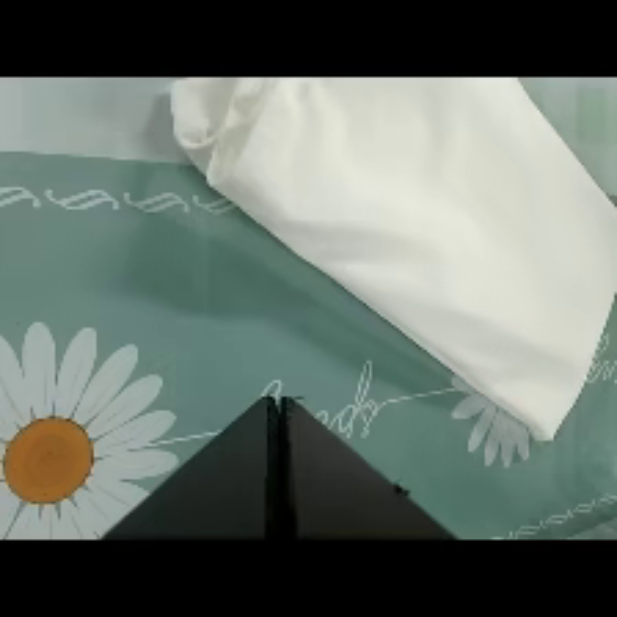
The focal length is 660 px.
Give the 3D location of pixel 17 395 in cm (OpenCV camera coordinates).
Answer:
(-11.4, 3.2, 28.0)

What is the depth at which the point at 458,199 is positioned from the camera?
399 mm

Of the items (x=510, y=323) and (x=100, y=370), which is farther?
(x=510, y=323)

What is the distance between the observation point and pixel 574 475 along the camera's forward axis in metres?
0.510

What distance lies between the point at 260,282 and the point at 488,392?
183 mm

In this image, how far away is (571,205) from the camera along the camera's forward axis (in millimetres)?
449

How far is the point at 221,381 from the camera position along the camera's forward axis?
1.098 ft

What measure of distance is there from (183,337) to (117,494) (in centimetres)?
7.9

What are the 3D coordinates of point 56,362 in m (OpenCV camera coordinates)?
(-0.101, 0.019, 0.289)

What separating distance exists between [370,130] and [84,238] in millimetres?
171

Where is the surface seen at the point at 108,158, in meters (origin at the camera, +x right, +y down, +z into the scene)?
(-0.081, -0.073, 0.300)

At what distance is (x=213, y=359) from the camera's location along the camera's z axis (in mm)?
332

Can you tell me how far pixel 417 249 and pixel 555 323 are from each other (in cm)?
12.9

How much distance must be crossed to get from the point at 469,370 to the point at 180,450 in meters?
0.196

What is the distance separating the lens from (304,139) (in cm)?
35.1

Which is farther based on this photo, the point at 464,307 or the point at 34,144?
the point at 464,307

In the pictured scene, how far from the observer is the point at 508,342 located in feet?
1.370

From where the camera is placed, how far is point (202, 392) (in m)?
0.329

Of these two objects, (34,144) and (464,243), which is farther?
(464,243)

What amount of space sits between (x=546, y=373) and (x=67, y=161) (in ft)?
1.078

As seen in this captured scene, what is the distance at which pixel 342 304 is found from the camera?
37.8cm
